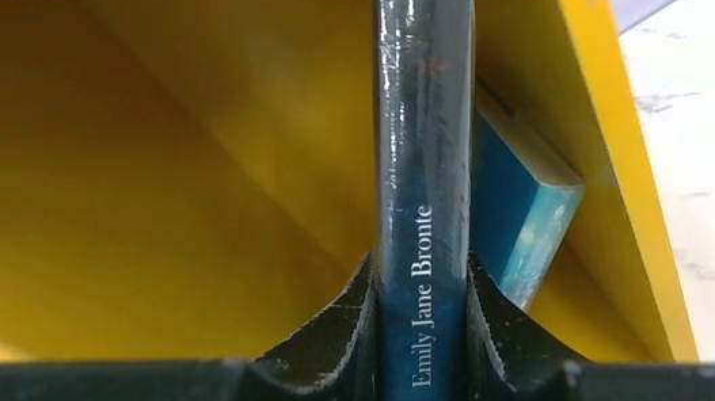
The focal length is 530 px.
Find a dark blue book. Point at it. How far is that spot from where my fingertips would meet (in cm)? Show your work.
Where the fingertips would meet: pixel (424, 262), depth: about 14.9 cm
Dark blue book: pixel (423, 23), depth: about 9.0 cm
Forward = object depth - fingertip depth = 9.0 - 14.9 = -5.9 cm
Right of the fingertips: about 0.1 cm
Down from the fingertips: about -4.9 cm
Straight-line distance = sqrt(forward^2 + right^2 + down^2) = sqrt((-5.9)^2 + 0.1^2 + (-4.9)^2) = 7.7 cm
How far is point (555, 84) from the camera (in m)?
0.171
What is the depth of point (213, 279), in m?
0.246
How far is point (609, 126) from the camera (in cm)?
15.5
